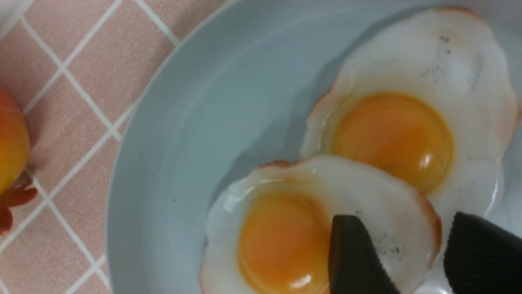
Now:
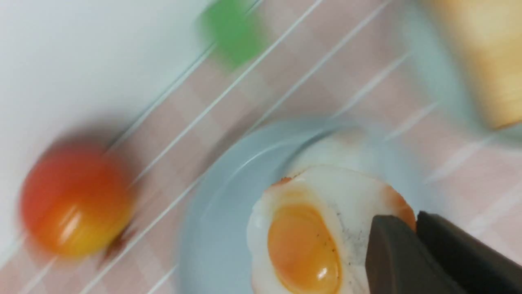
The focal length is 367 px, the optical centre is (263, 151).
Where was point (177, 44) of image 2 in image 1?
out of view
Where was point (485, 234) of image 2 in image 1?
out of view
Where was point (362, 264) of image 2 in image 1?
moved
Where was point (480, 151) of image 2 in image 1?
out of view
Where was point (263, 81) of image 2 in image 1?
out of view
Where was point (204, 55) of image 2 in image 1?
out of view
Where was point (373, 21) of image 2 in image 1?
out of view
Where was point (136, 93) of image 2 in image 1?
out of view
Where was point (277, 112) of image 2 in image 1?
out of view
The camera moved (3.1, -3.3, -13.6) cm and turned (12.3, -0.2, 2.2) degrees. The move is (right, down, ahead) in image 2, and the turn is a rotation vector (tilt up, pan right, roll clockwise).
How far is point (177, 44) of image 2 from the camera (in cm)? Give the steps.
Match in image 1: out of view, so can't triangulate
Estimated depth ≈ 31.6 cm
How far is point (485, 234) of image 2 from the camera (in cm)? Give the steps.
Match in image 1: out of view, so can't triangulate
Estimated depth ≈ 24.9 cm
